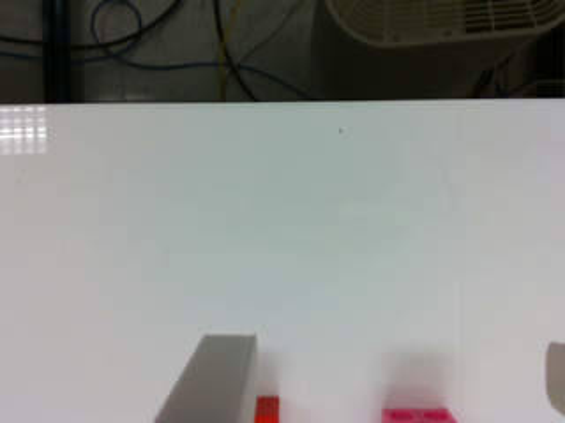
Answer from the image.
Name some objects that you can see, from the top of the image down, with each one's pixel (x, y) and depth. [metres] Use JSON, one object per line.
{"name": "black cable", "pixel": [159, 20], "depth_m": 1.266}
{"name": "beige plastic bin", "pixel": [354, 48], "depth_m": 0.847}

